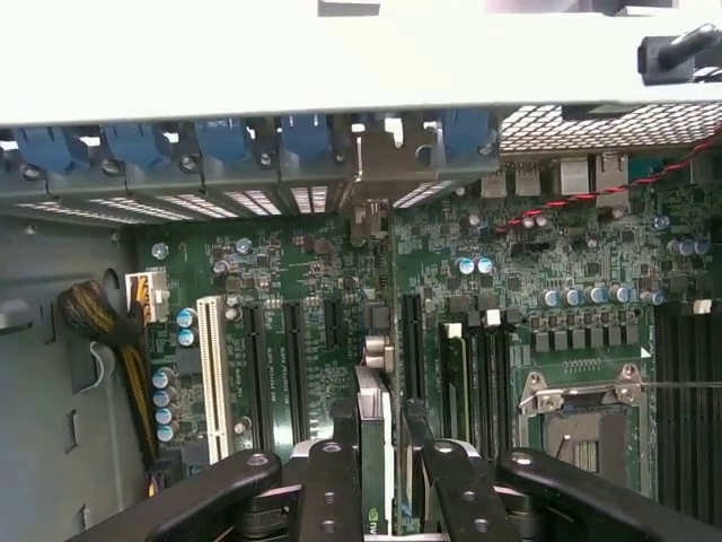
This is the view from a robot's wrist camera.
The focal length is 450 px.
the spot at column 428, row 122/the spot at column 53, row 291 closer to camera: the spot at column 428, row 122
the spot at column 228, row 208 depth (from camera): 17.3 cm
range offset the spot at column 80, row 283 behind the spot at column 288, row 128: 5.9 cm
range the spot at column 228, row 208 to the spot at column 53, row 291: 7.1 cm
